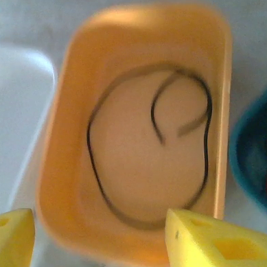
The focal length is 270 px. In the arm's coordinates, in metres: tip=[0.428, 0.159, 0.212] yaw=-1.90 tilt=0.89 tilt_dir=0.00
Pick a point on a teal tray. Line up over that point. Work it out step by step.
Teal tray: pixel (249, 158)
Going straight down, the gripper lands at: (172, 224)
Error right in the picture: about 0.078 m
Error up in the picture: about 0.056 m
Picture right, in the arm's axes = (cos(yaw), sin(yaw)) = (cos(-1.90), sin(-1.90)) = (-0.323, -0.946)
Picture up, in the arm's axes = (-sin(yaw), cos(yaw)) = (0.946, -0.323)
Move = error right * picture right + error up * picture up = 0.078 * (-0.323, -0.946) + 0.056 * (0.946, -0.323) = (0.028, -0.092) m
Target = tip + move = (0.428, 0.159) + (0.028, -0.092) = (0.456, 0.067) m
Distance to move = sqrt(0.028^2 + (-0.092)^2) = 0.096 m
Lined up to begin with (within 0.02 m)? 0.096 >= 0.02, so no
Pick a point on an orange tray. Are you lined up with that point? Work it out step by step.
Orange tray: pixel (221, 35)
Going straight down, the gripper lands at: (172, 224)
Error right in the picture: about 0.069 m
Error up in the picture: about 0.159 m
Picture right, in the arm's axes = (cos(yaw), sin(yaw)) = (cos(-1.90), sin(-1.90)) = (-0.323, -0.946)
Picture up, in the arm's axes = (-sin(yaw), cos(yaw)) = (0.946, -0.323)
Move = error right * picture right + error up * picture up = 0.069 * (-0.323, -0.946) + 0.159 * (0.946, -0.323) = (0.128, -0.117) m
Target = tip + move = (0.428, 0.159) + (0.128, -0.117) = (0.556, 0.042) m
Distance to move = sqrt(0.128^2 + (-0.117)^2) = 0.173 m
Lined up (within 0.02 m)? 0.173 >= 0.02, so no
